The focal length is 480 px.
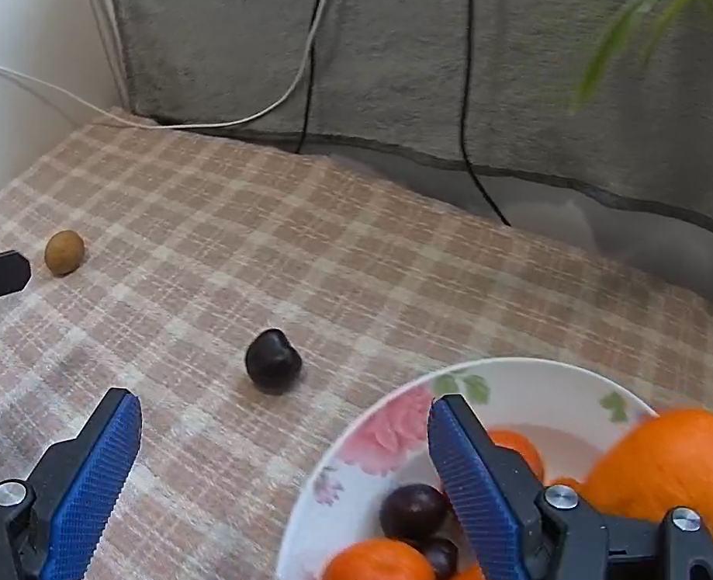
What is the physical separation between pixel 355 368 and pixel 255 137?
24.0cm

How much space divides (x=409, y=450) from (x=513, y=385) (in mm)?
53

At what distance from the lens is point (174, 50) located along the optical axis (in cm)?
35.6

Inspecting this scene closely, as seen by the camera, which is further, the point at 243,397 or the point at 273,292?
the point at 273,292

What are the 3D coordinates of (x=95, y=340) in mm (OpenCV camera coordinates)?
(-148, 30, 244)

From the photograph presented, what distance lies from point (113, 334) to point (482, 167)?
0.256 metres

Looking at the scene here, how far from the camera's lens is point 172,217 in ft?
1.017

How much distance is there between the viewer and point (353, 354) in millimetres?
242

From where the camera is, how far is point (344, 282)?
27.3cm

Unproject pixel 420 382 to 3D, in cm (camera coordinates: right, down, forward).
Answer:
(2.7, 3.8, 19.3)

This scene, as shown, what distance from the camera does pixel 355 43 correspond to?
0.941ft

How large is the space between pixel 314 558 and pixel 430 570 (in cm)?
4.2

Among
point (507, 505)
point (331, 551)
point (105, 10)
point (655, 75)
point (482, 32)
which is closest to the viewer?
point (507, 505)

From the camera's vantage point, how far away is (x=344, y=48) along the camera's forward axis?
29.3 centimetres

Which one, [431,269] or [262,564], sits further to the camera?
[431,269]

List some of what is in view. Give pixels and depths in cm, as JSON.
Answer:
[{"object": "floral bowl", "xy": [379, 445], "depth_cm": 18.2}]

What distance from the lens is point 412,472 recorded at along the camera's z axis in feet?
0.606

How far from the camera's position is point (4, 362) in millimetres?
227
